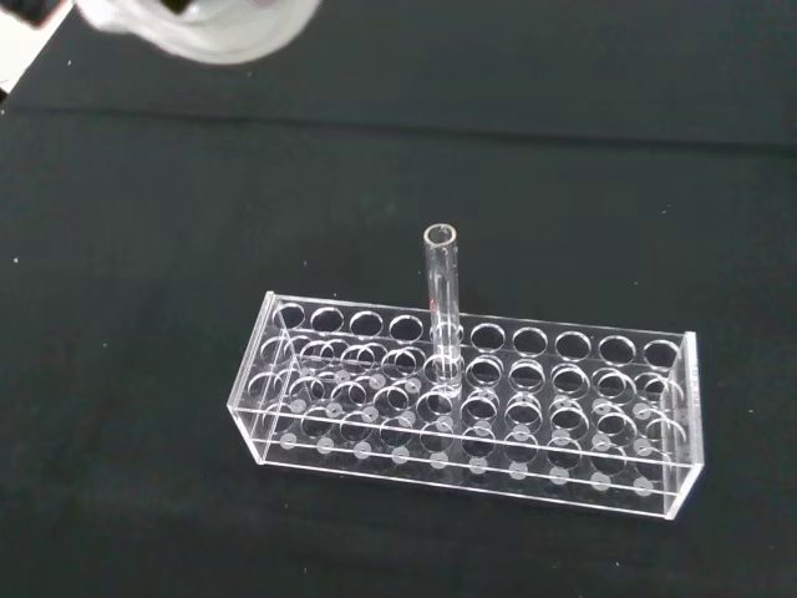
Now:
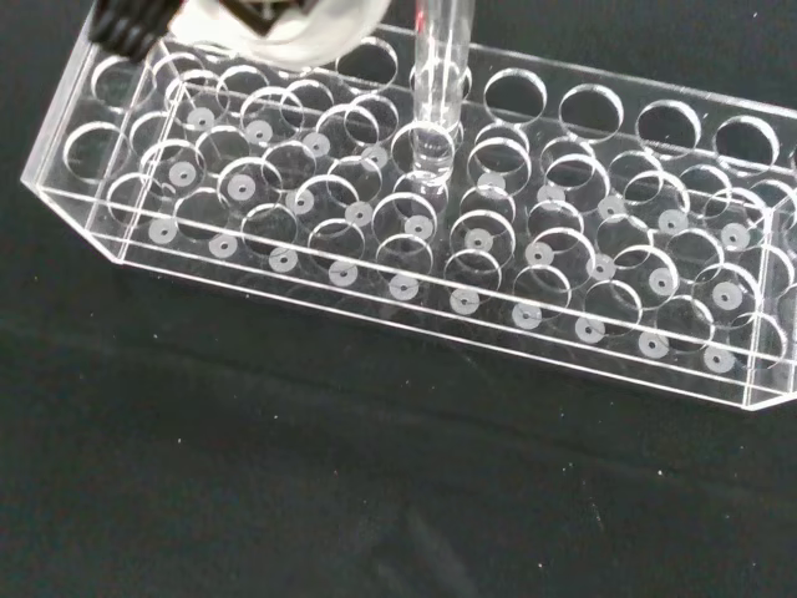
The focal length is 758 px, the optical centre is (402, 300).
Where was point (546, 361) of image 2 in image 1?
[533, 499]
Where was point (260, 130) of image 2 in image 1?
[343, 375]
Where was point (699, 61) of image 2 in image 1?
[605, 313]
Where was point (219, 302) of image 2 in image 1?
[324, 480]
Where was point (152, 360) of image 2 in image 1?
[284, 520]
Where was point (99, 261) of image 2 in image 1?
[250, 463]
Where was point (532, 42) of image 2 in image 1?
[502, 311]
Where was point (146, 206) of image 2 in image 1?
[277, 426]
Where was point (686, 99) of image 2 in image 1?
[580, 329]
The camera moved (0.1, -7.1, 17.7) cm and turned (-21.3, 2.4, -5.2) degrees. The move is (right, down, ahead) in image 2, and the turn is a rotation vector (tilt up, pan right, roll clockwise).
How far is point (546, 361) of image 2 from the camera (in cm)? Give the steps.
Match in image 1: (533, 499)
Lens distortion: small
Corrected for the turn = (533, 499) rotated by (21.3, -2.4, 5.2) degrees = (492, 222)
Parallax in y = 222 - 361 = -139 px
Pixels from centre = 222 - 300 = -78 px
Depth = (focal length * move down - pixels from centre * move ahead) / parallax = (758 * (-7.1) - (-78) * 17.7) / (-139) = (-5381.8 - (-1380.6)) / (-139) = -4001.2 / (-139) = 28.8 cm
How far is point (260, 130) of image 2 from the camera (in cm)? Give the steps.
Match in image 1: (343, 375)
Lens distortion: small
Corrected for the turn = (343, 375) rotated by (21.3, -2.4, 5.2) degrees = (314, 80)
Parallax in x = 314 - 260 = 54 px
Pixels from centre = 314 - 402 = -88 px
Depth = (focal length * move right - pixels from centre * move ahead) / parallax = (758 * 0.1 - (-88) * 17.7) / 54 = (75.8 - (-1557.6)) / 54 = 1633.4 / 54 = 30.2 cm
